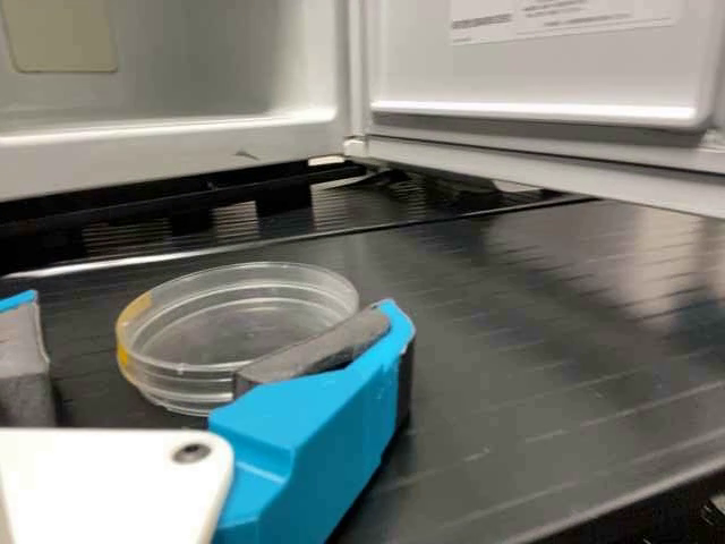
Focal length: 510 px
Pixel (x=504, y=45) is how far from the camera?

0.319 m

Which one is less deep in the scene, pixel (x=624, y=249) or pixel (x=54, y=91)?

Pixel (x=624, y=249)

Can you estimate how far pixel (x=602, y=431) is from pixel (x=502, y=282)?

0.122 m

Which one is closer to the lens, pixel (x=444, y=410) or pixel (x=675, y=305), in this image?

Pixel (x=444, y=410)

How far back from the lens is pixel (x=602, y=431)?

0.155 m

